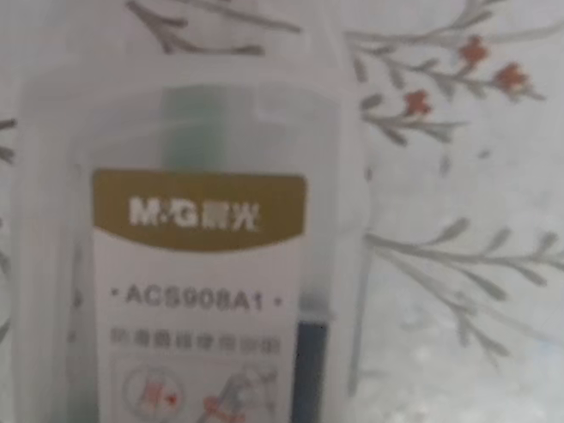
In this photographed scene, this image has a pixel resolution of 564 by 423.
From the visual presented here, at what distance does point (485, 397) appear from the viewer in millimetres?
105

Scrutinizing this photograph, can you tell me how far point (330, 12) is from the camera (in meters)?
0.086

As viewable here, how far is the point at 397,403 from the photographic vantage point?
0.345 feet

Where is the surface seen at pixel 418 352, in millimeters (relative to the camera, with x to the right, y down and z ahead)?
(21, 22, 102)

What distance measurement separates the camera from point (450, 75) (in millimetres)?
89

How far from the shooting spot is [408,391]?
0.343 ft

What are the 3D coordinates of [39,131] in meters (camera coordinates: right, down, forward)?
(-0.040, -0.012, 0.088)

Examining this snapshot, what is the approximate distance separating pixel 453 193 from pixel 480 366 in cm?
2.9

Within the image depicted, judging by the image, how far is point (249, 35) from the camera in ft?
0.283

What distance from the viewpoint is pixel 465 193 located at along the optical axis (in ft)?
0.311

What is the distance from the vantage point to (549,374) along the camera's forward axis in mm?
104

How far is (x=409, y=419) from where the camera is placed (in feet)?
0.348

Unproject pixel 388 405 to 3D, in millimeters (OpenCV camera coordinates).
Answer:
(17, 31, 105)
